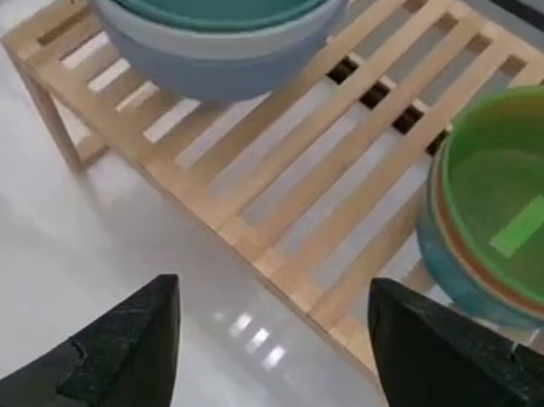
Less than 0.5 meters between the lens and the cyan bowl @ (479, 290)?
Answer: Yes
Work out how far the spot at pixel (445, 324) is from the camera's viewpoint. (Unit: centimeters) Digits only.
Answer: 8.3
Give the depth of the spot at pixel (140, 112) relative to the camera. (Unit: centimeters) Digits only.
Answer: 32.5
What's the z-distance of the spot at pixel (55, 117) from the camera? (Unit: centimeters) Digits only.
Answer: 41.7
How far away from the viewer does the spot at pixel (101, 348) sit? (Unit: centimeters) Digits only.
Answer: 7.0
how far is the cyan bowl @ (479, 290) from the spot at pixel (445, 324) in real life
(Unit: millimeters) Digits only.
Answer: 183
